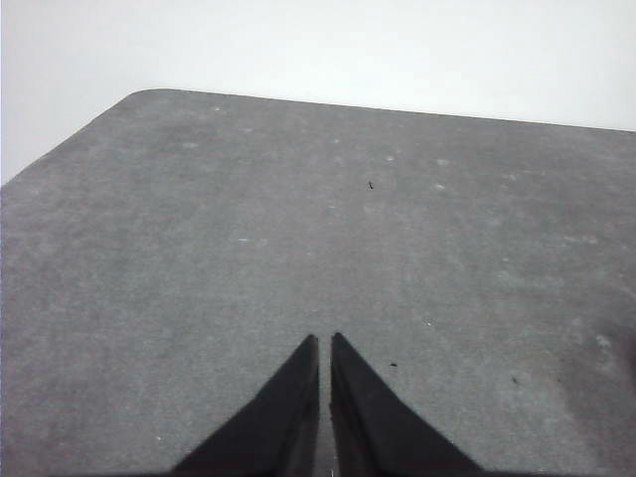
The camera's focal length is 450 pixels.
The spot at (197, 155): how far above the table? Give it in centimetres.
Its height is 0.0 centimetres.
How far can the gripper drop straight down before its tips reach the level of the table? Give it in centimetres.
The tips are 11.7 centimetres up.
